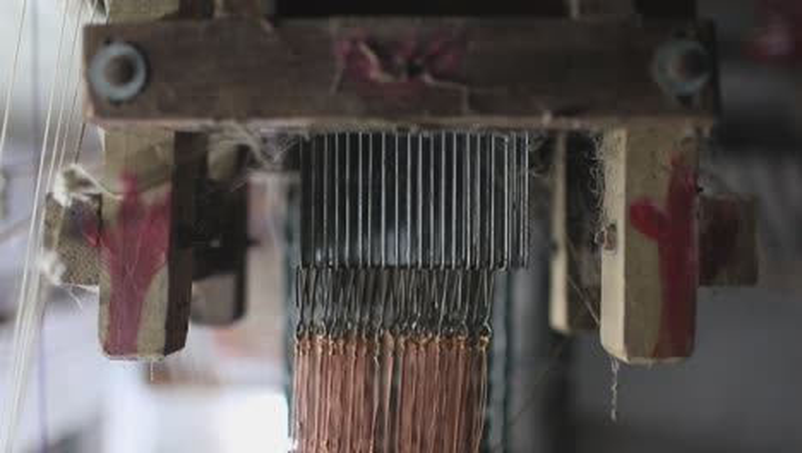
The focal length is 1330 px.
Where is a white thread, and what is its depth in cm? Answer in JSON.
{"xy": [614, 388], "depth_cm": 62.8}
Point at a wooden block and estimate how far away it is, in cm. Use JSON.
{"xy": [393, 74], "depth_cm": 53.8}
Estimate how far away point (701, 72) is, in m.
0.533
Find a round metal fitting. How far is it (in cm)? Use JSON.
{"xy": [119, 72], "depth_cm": 54.2}
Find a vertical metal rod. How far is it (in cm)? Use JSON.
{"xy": [477, 199], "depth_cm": 63.3}
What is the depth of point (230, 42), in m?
0.544
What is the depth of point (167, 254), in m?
0.576
